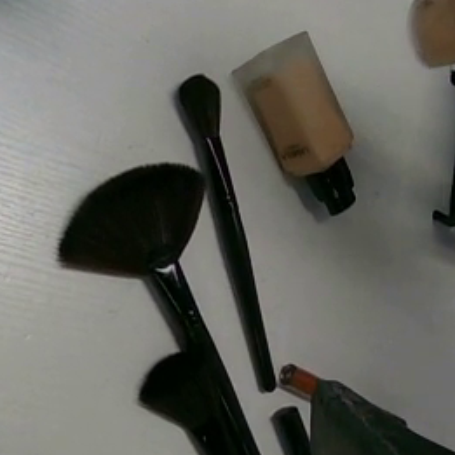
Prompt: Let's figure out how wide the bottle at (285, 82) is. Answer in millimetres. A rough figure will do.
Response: 41 millimeters

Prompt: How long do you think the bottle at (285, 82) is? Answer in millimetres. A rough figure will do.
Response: I'd guess 98 millimeters.

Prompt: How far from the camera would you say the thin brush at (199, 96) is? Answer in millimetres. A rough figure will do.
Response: That's 346 millimeters.

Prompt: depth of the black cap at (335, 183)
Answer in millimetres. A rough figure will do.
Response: Around 384 millimeters.

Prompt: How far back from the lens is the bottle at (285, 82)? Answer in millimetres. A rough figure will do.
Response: Looks like 355 millimeters.

